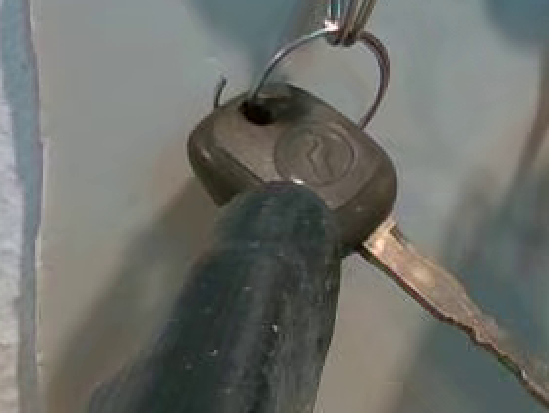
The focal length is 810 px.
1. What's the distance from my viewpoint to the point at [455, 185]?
Depth: 16.6 centimetres.
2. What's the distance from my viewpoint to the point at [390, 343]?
Depth: 17.0 centimetres.
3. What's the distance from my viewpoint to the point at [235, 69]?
Depth: 14.7 centimetres.
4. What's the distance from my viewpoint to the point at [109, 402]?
Depth: 7.1 centimetres.
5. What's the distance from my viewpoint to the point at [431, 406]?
Depth: 17.6 centimetres.
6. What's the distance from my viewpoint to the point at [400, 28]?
Depth: 15.4 centimetres.
